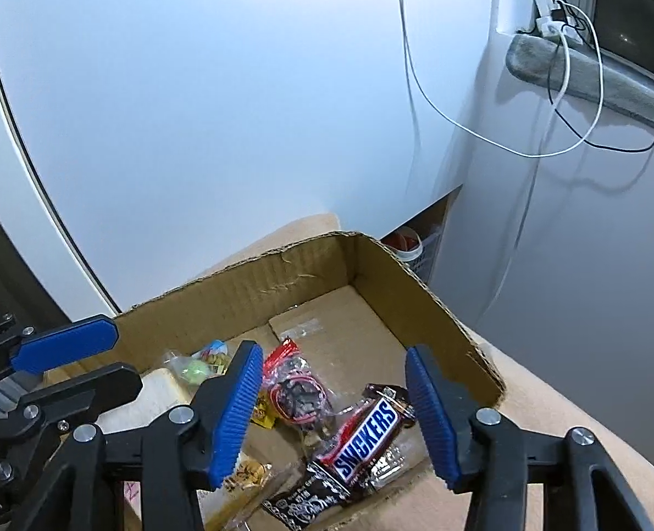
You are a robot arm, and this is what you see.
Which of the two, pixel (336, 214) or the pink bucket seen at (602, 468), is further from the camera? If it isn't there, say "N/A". N/A
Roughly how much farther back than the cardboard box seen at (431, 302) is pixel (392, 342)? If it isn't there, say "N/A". ~4.5 cm
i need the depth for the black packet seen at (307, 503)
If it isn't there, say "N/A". ~15.3 cm
